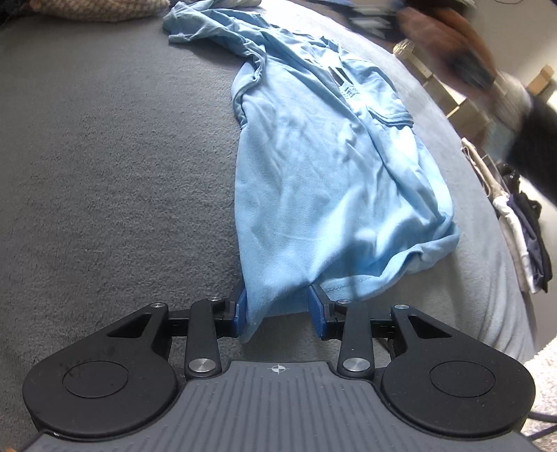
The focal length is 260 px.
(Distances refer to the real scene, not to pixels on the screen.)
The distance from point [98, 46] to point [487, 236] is 73.0 centimeters.
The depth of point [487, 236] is 42.8 centimeters.
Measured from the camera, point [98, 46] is 18.5 centimeters away.
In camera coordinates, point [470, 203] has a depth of 44.2 centimeters.
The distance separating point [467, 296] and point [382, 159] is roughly 22.0 centimeters.
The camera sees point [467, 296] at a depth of 27.9 centimeters.
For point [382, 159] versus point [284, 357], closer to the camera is point [284, 357].
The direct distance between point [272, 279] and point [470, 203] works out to 50.5 centimeters.
